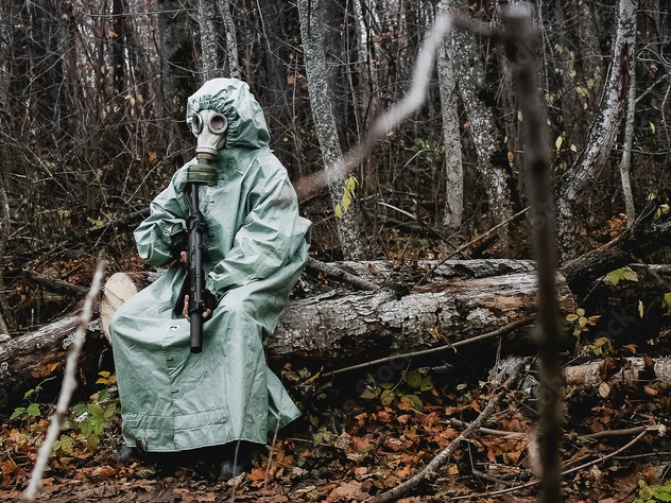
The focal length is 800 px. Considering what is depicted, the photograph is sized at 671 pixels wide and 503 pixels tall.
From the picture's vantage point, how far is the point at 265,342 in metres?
4.94

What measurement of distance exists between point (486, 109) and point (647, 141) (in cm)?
329

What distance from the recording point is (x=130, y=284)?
5.63 meters

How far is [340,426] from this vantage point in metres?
4.97

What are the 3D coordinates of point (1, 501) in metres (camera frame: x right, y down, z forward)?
(-1.82, 1.37, 4.30)

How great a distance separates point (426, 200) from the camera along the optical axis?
8.94 m

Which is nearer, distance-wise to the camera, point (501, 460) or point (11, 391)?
point (501, 460)

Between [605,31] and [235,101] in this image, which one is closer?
[235,101]

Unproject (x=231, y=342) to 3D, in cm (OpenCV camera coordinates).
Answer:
(-59, 51, 450)

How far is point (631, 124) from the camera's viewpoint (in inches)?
232

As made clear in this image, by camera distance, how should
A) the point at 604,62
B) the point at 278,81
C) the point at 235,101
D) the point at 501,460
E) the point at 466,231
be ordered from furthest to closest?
1. the point at 278,81
2. the point at 604,62
3. the point at 466,231
4. the point at 235,101
5. the point at 501,460

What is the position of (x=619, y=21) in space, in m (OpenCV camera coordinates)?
(1.93, -1.57, 5.57)

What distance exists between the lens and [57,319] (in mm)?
5906

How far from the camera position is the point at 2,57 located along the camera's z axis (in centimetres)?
1216

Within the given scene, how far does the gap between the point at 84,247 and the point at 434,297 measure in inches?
145

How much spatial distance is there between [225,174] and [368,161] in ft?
10.5

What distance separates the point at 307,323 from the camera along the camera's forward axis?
504 centimetres

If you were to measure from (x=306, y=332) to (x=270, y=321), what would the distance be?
0.93 ft

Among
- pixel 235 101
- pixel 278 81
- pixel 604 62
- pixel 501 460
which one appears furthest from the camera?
pixel 278 81

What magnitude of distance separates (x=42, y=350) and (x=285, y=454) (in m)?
1.92

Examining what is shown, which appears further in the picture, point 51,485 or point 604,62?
point 604,62

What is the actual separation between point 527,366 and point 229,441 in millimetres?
1762

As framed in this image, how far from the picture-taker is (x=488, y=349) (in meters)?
5.14
